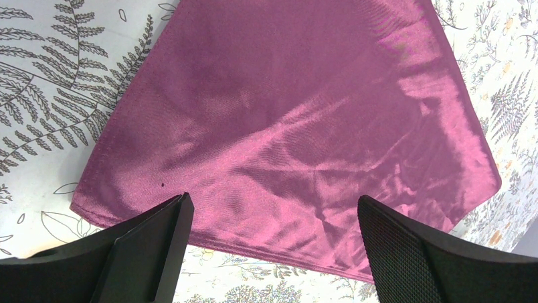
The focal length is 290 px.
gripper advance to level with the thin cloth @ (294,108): 7 centimetres
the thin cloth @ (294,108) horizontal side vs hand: Right
